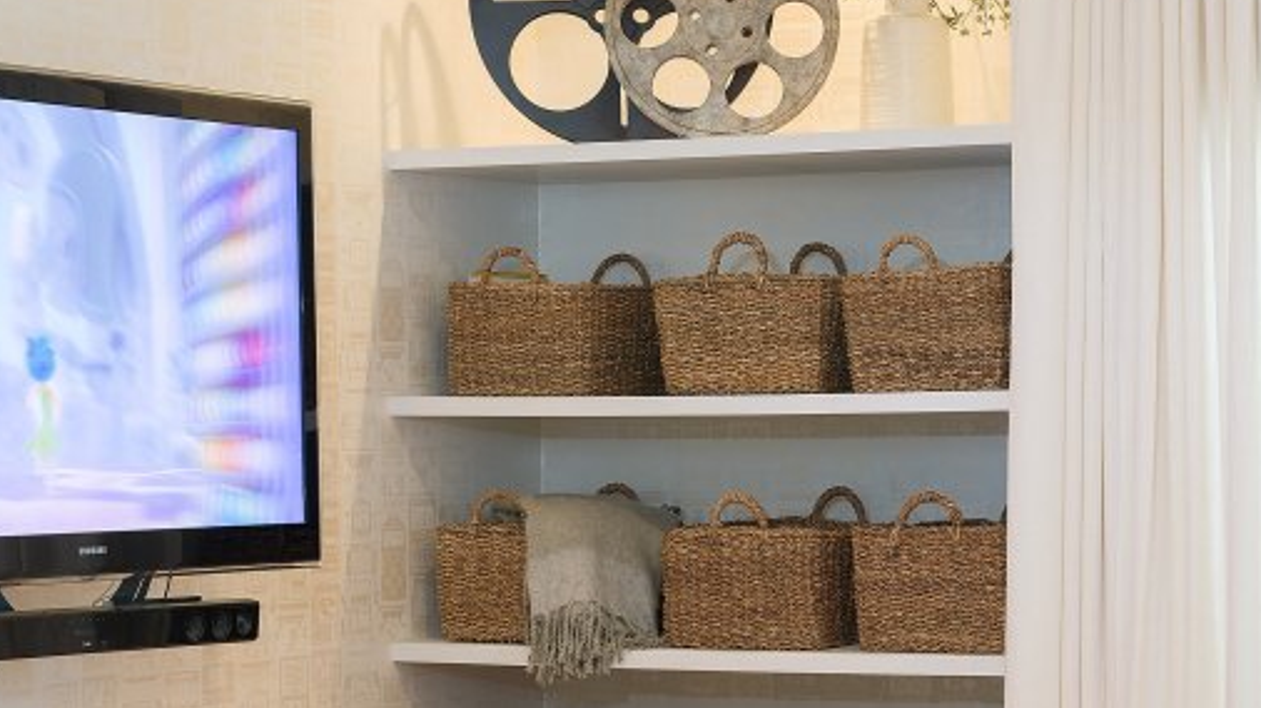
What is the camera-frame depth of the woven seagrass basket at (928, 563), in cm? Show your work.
Edge pixels: (928, 489), (928, 655)
Actual size across the line of sight ≈ 27.2 cm
Apparent size = 655 - 489 = 166 px
Focal length ≈ 2970 px
Distance = focal length × actual size / apparent size = 2970 × 27.2 / 166 = 486.7 cm
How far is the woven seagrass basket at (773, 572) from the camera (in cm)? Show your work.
Edge pixels: (662, 570), (851, 570)
Actual size across the line of sight ≈ 32.0 cm
Apparent size = 851 - 662 = 189 px
Distance = focal length × actual size / apparent size = 2970 × 32.0 / 189 = 502.9 cm
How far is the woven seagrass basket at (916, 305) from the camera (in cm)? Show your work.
Edge pixels: (841, 313), (1011, 313)
Actual size across the line of sight ≈ 27.6 cm
Apparent size = 1011 - 841 = 170 px
Distance = focal length × actual size / apparent size = 2970 × 27.6 / 170 = 482.2 cm
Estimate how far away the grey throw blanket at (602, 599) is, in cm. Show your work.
Edge pixels: (594, 494), (594, 675)
Actual size across the line of sight ≈ 31.2 cm
Apparent size = 675 - 494 = 181 px
Distance = focal length × actual size / apparent size = 2970 × 31.2 / 181 = 512.0 cm
